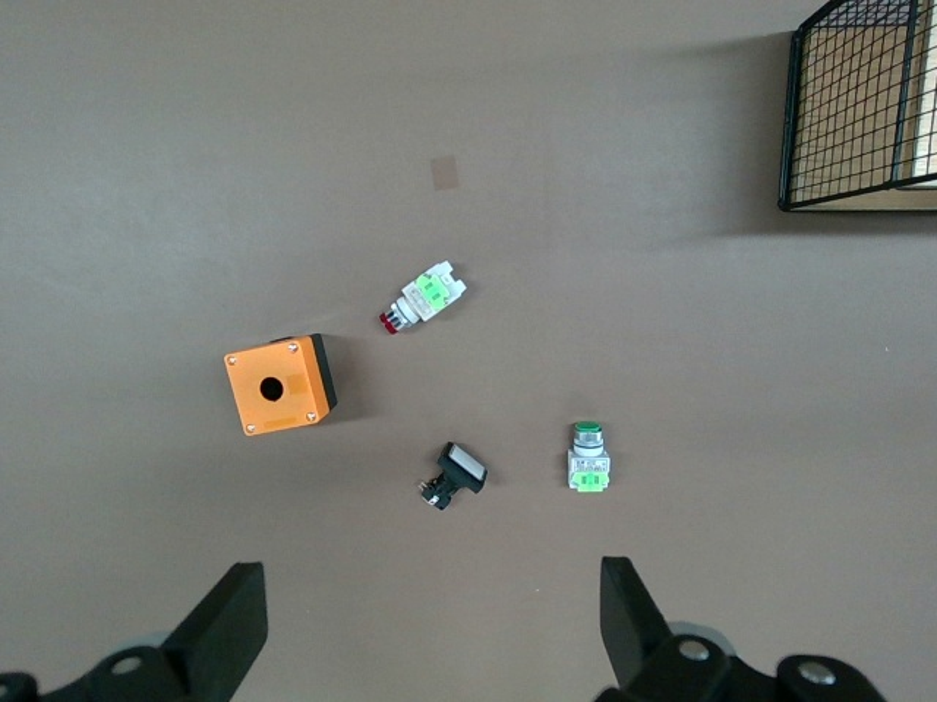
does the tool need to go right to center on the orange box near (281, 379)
No.

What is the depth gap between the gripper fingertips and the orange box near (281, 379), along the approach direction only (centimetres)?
33.7 centimetres.

